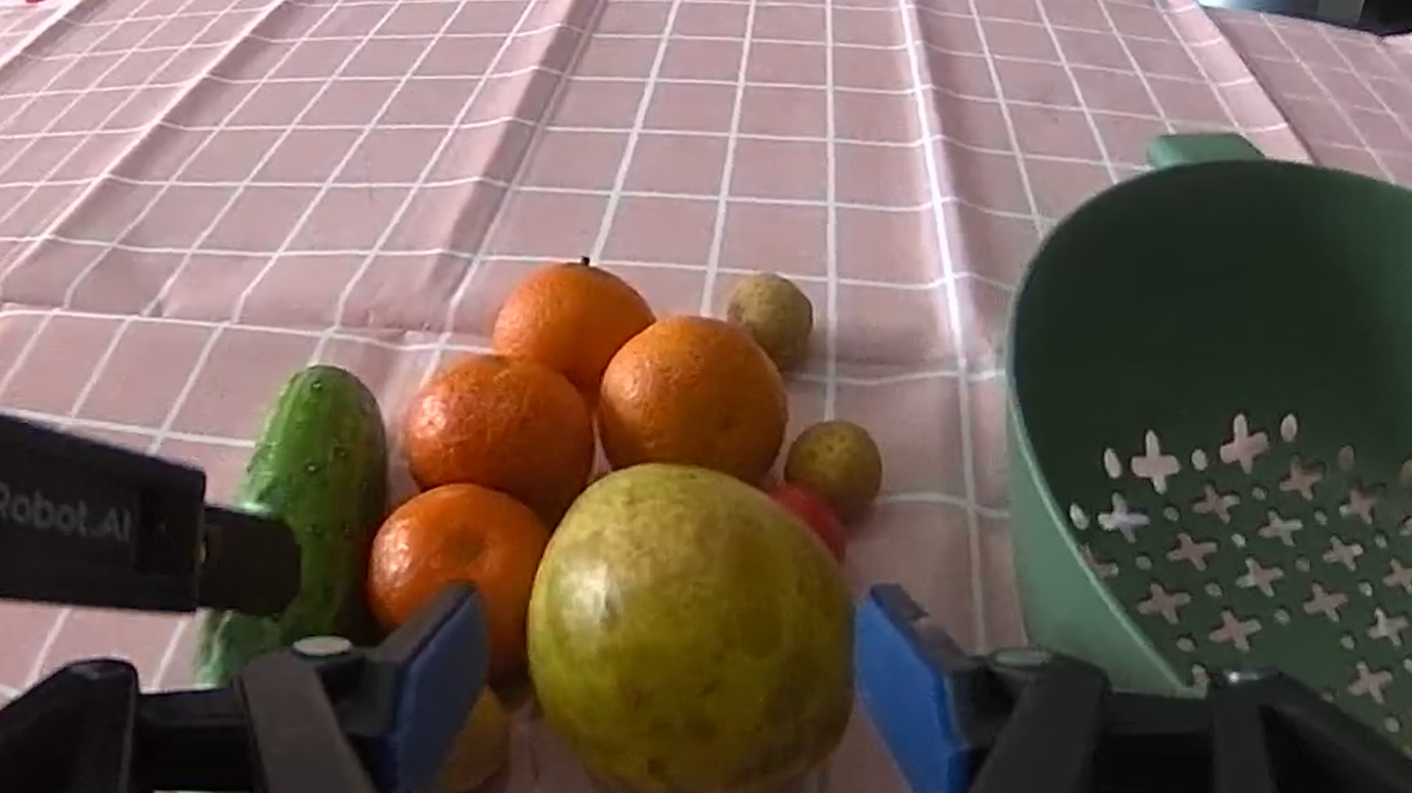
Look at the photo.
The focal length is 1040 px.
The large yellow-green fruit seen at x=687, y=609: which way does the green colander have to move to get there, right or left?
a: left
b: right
a
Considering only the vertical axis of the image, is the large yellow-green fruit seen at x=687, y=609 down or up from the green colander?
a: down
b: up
a
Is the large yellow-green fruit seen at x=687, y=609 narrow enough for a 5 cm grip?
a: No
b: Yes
a
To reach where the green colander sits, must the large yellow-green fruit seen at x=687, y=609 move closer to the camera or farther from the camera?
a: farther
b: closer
a
